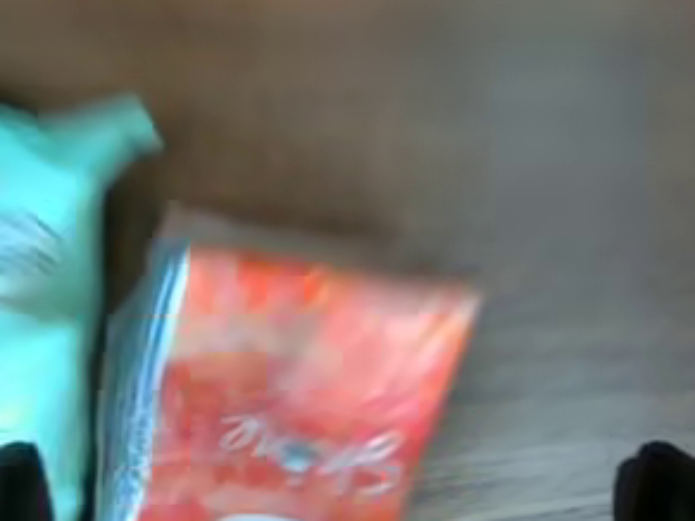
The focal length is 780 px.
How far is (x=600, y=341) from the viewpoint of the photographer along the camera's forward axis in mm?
187

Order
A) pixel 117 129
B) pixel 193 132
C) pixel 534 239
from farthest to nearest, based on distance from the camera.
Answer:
pixel 534 239, pixel 193 132, pixel 117 129

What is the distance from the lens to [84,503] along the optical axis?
0.135m

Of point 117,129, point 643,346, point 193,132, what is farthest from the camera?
point 643,346

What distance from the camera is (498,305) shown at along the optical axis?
0.173m

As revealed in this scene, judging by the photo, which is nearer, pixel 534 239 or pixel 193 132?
pixel 193 132

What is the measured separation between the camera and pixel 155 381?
0.400ft

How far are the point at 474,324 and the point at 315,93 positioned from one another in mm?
64

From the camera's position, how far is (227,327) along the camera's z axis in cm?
12.1

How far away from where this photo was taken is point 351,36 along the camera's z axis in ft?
0.459

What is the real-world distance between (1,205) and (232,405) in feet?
0.155

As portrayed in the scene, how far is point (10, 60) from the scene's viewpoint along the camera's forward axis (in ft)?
0.400

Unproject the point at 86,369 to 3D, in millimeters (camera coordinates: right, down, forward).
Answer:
(-42, 17, 125)

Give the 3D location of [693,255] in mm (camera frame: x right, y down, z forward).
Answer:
(84, -1, 188)

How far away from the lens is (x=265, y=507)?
0.444 feet

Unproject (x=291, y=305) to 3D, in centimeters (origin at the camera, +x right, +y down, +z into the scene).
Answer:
(-0.9, 0.7, 12.3)

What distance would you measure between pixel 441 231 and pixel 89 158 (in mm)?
77

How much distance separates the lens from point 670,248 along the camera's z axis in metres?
0.184

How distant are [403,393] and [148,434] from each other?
0.141 ft

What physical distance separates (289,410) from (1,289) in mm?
49

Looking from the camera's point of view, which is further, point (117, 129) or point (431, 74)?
point (431, 74)

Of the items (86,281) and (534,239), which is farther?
(534,239)

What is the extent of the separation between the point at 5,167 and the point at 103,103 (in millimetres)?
31
